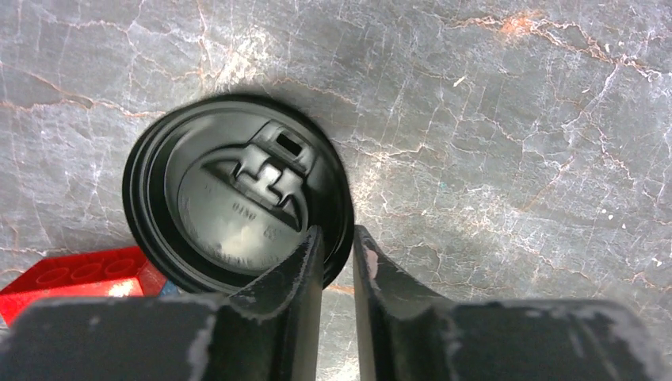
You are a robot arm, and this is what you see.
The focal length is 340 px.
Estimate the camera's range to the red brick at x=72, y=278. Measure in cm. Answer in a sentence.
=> The red brick at x=72, y=278 appears at a camera distance of 16.0 cm.
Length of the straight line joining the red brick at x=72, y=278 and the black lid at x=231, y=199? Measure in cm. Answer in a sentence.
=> In the real scene, the red brick at x=72, y=278 and the black lid at x=231, y=199 are separated by 8.1 cm, point to point.
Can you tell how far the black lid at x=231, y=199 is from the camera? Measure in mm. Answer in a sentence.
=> The black lid at x=231, y=199 appears at a camera distance of 175 mm.
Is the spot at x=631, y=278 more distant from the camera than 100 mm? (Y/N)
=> Y.
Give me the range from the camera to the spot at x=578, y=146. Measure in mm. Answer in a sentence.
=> The spot at x=578, y=146 lies at roughly 192 mm from the camera.
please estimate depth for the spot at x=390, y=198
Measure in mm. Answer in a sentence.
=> The camera is separated from the spot at x=390, y=198 by 191 mm.
